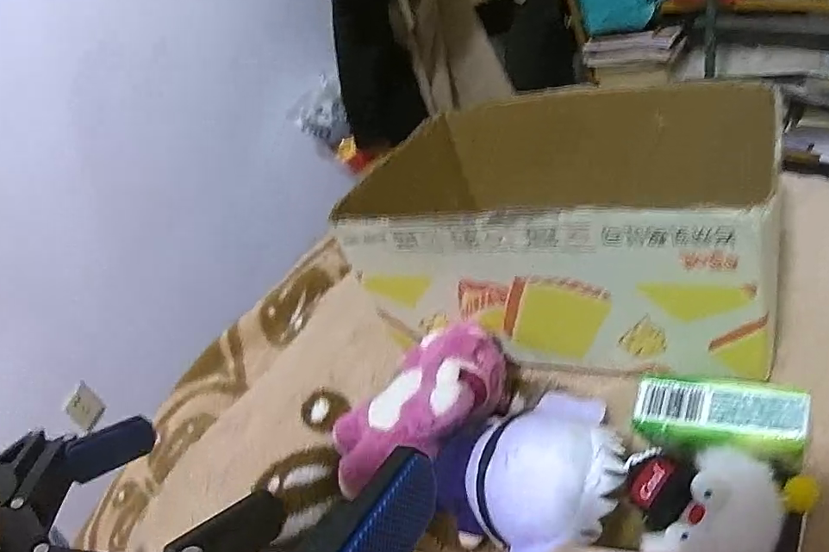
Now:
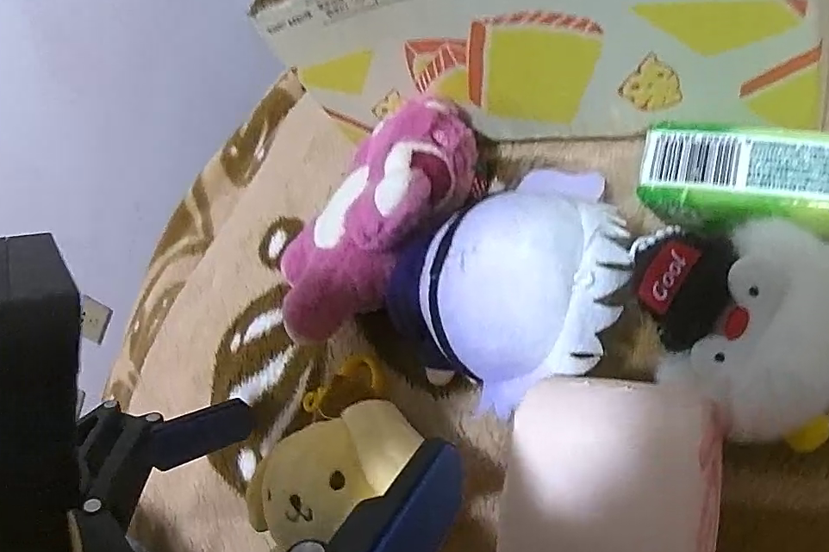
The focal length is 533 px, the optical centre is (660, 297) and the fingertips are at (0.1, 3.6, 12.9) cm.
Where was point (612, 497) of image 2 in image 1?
out of view
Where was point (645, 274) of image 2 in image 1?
[635, 480]
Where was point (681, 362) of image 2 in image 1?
[657, 538]
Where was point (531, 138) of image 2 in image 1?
[547, 364]
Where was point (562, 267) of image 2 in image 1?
[577, 471]
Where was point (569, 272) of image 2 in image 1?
[582, 475]
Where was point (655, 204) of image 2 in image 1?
[644, 431]
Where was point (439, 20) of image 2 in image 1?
[489, 270]
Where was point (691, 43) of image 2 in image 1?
[674, 312]
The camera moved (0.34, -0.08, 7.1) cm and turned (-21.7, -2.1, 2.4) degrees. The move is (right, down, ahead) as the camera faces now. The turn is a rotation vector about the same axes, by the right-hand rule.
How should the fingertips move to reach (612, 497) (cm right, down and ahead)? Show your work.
Match in image 1: out of view, so can't triangulate
Estimated depth ≈ 12.1 cm
Right of the camera ≈ -1.2 cm
Down from the camera ≈ 4.8 cm
From the fingertips = (right, down, depth) − fingertips = (-1.2, 4.8, 12.1) − (0.1, 3.6, 12.9) = (-1.3, 1.2, -0.8) cm
If I closed now, would that point be between the fingertips? yes
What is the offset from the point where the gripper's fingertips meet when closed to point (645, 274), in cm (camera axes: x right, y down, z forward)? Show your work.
Match in image 1: (635, 480)
Lens distortion: small
With the camera's turn undone = (635, 480) rotated by (21.7, 2.1, -2.4) degrees = (659, 272)
Parallax in x = 659 − 645 = 14 px
Pixels from centre = 659 − 660 = -1 px
Depth = (focal length × move right − pixels from centre × move ahead) / parallax = (533 × 0.34 − (-1) × 7.1) / 14 = (181.22 − (-7.1)) / 14 = 188.32 / 14 = 13.5 cm
Right of the camera = (x − centre x) × depth / focal length = (645 − 660) × 13.5 / 533 = -0.4 cm
Down from the camera = (y − centre y) × depth / focal length = (274 − 297) × 13.5 / 533 = -0.6 cm
From the fingertips = (right, down, depth) − fingertips = (-0.4, -0.6, 13.5) − (0.1, 3.6, 12.9) = (-0.5, -4.2, 0.6) cm
If I closed now, would that point be between the fingertips? no
